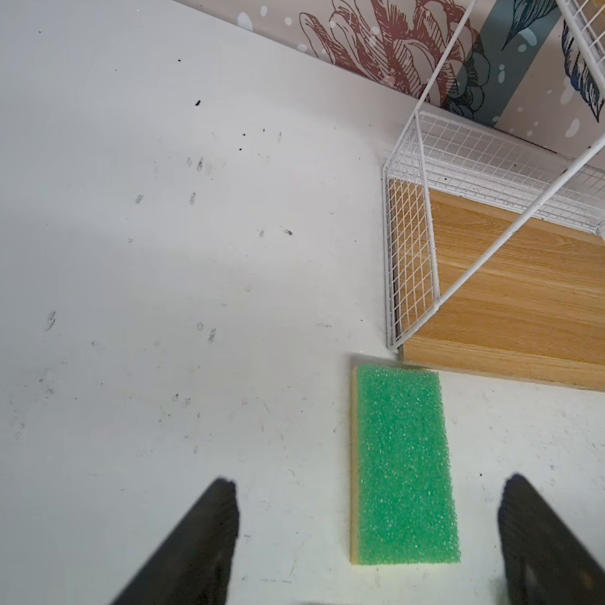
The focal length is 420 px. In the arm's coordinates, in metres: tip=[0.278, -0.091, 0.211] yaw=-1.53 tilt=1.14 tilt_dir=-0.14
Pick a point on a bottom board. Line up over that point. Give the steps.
Bottom board: at (538, 320)
Where the gripper would land: (235, 555)
Gap right in the image ≈ 0.255 m
Gap up in the image ≈ 0.179 m
Image right, in the arm's axes = (cos(yaw), sin(yaw)) = (cos(-1.53), sin(-1.53)) = (0.041, -0.999)
Image up, in the arm's axes = (-sin(yaw), cos(yaw)) = (0.999, 0.041)
Move = gap right · image right + gap up · image up = 0.255 · (0.041, -0.999) + 0.179 · (0.999, 0.041) = (0.189, -0.247) m
Target = tip + move = (0.278, -0.091) + (0.189, -0.247) = (0.467, -0.338) m
Length of the move = √(0.189² + (-0.247)²) = 0.311 m
Lined up to begin with (within 0.02 m)? 0.311 ≥ 0.02, so no
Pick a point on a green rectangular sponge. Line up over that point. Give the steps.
Green rectangular sponge: at (404, 514)
Where the gripper would land: (235, 555)
Gap right in the image ≈ 0.100 m
Gap up in the image ≈ 0.020 m
Image right, in the arm's axes = (cos(yaw), sin(yaw)) = (cos(-1.53), sin(-1.53)) = (0.041, -0.999)
Image up, in the arm's axes = (-sin(yaw), cos(yaw)) = (0.999, 0.041)
Move = gap right · image right + gap up · image up = 0.100 · (0.041, -0.999) + 0.020 · (0.999, 0.041) = (0.024, -0.099) m
Target = tip + move = (0.278, -0.091) + (0.024, -0.099) = (0.302, -0.190) m
Length of the move = √(0.024² + (-0.099)²) = 0.102 m
Lined up to begin with (within 0.02 m)? 0.102 ≥ 0.02, so no
